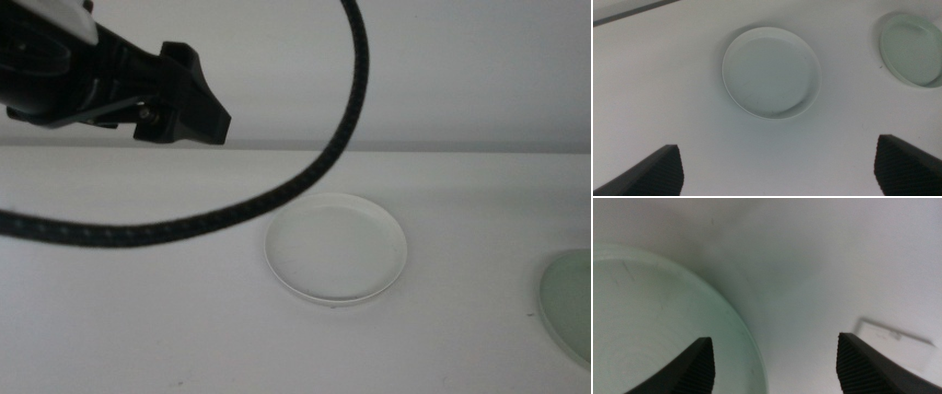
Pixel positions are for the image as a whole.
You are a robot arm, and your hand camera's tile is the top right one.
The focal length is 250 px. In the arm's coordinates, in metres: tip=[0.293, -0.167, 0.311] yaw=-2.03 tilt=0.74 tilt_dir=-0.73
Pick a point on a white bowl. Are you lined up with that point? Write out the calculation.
White bowl: at (771, 72)
Spot straight below the gripper: (730, 176)
Gap right in the picture ≈ 0.076 m
Gap up in the picture ≈ 0.192 m
Picture right, in the arm's axes = (cos(yaw), sin(yaw)) = (cos(-2.03), sin(-2.03)) = (-0.443, -0.896)
Picture up, in the arm's axes = (-sin(yaw), cos(yaw)) = (0.896, -0.443)
Move = gap right × picture right + gap up × picture up = 0.076 × (-0.443, -0.896) + 0.192 × (0.896, -0.443) = (0.138, -0.153) m
Target = tip + move = (0.293, -0.167) + (0.138, -0.153) = (0.431, -0.320) m
Length of the move = √(0.138² + (-0.153)²) = 0.206 m
Lined up (within 0.02 m)? 0.206 ≥ 0.02, so no
